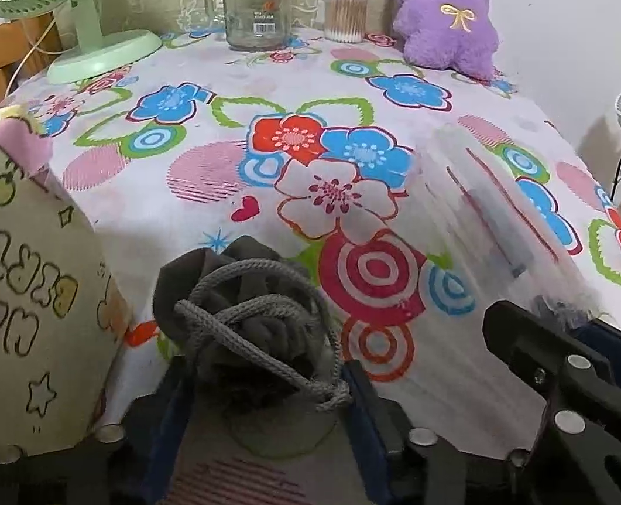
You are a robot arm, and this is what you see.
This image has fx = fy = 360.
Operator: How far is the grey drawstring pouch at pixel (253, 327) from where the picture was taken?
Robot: roughly 96 mm
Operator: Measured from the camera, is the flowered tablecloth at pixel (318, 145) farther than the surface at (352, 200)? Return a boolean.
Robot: true
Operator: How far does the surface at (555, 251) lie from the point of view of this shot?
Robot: roughly 101 mm
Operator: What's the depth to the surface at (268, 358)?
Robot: roughly 92 mm
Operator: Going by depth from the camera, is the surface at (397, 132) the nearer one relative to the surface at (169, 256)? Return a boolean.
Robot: false
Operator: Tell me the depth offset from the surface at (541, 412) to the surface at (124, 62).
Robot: roughly 247 mm
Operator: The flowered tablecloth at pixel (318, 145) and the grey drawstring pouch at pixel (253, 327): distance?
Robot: roughly 163 mm
